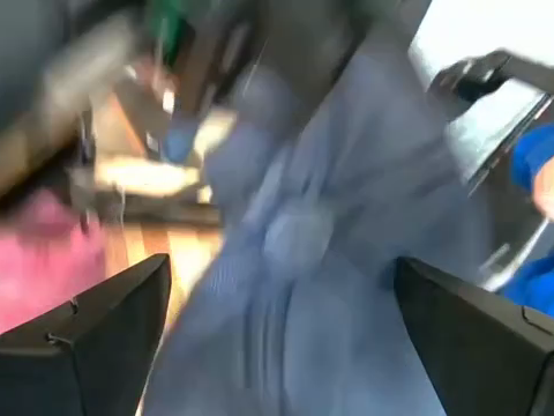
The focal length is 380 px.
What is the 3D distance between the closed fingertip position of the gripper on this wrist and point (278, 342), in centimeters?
2.3

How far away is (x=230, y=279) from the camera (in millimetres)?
116

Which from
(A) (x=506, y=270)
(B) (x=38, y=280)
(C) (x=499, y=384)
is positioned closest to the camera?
(C) (x=499, y=384)

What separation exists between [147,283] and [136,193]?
1.898 feet

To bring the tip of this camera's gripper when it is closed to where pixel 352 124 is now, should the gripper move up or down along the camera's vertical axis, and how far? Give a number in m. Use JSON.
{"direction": "up", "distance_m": 0.043}

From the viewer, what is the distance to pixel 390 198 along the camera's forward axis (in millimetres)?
109

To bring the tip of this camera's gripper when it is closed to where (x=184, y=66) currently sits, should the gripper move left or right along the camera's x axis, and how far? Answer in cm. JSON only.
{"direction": "left", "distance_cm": 2.8}

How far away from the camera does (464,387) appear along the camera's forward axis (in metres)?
0.080

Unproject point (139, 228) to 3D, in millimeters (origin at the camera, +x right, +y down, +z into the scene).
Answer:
(-228, 33, 604)

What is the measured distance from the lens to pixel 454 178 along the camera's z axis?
10.9cm

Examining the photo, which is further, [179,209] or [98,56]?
[179,209]

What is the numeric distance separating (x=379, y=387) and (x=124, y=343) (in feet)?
0.266

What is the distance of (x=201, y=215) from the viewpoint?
2.217 feet

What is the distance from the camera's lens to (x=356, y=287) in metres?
0.116

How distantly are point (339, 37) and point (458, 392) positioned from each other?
8.6 cm

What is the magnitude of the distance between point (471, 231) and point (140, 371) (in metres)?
0.098

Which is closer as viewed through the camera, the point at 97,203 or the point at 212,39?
the point at 212,39

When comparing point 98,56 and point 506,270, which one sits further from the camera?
point 506,270

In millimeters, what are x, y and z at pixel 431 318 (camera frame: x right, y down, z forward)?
(37, 27, 91)

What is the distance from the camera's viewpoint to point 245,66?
0.097 m

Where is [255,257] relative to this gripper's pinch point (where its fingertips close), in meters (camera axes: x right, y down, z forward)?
(-0.011, -0.005, 0.004)

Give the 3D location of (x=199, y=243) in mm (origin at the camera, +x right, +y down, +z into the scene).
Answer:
(-137, 62, 647)

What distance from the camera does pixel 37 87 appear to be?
75 mm

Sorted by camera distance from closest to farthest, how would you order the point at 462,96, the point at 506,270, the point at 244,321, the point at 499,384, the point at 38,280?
the point at 499,384 < the point at 244,321 < the point at 38,280 < the point at 462,96 < the point at 506,270

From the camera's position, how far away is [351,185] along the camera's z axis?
0.108 metres

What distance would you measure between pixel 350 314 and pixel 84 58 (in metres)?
0.100

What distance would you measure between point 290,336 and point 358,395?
2.9 centimetres
